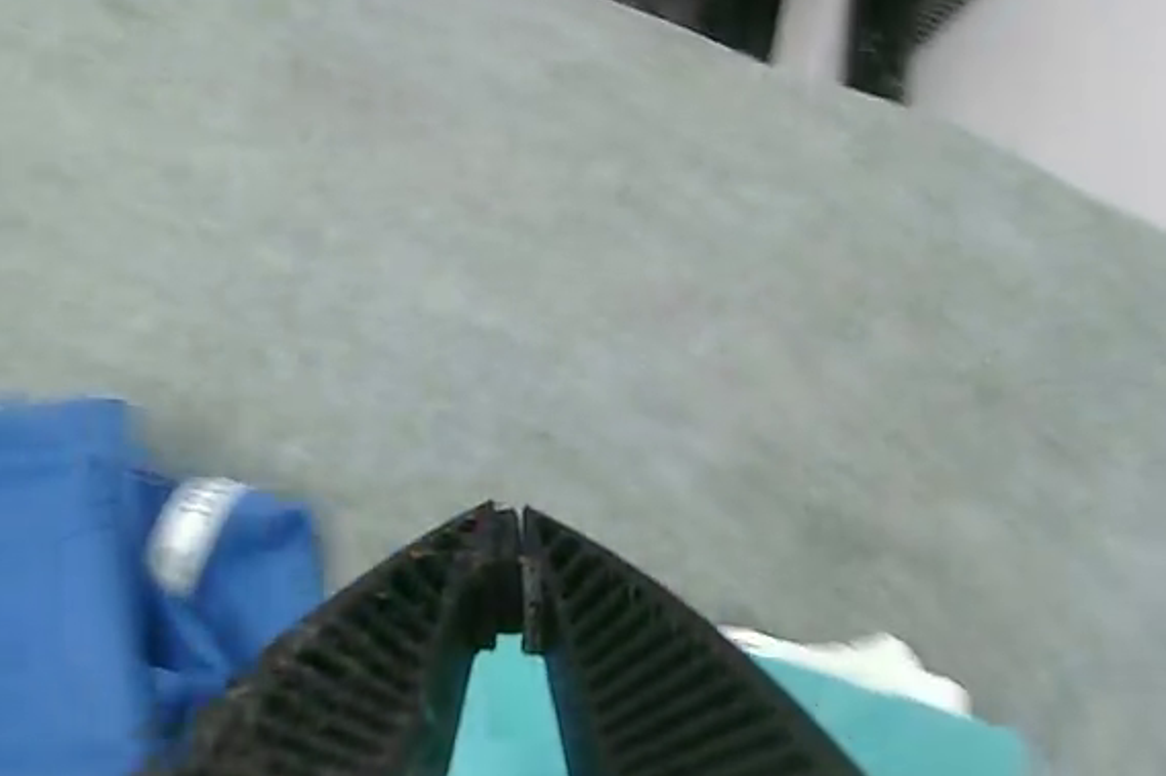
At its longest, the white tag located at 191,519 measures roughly 3.2 cm.
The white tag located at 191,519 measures 1.6 cm across.
